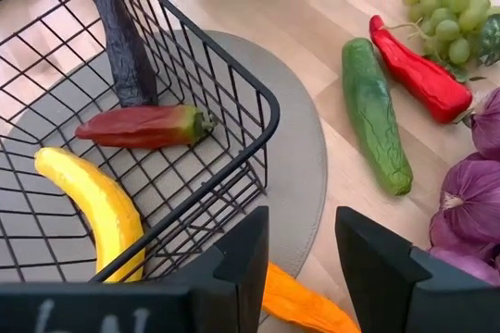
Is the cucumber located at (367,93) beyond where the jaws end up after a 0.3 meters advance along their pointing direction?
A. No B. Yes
A.
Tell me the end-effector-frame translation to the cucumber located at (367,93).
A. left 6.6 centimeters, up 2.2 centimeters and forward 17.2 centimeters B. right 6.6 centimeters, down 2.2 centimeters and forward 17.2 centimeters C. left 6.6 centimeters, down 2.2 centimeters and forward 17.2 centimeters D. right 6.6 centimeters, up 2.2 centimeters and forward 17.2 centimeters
D.
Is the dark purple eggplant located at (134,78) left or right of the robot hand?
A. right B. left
B.
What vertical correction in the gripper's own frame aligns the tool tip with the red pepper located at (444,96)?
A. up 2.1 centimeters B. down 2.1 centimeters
A.
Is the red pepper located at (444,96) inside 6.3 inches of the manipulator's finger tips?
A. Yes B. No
B.
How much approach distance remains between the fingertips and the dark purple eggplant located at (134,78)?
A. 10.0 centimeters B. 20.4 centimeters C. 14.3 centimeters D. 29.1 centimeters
B.
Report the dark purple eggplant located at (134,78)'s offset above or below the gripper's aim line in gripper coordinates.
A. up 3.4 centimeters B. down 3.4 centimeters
A.
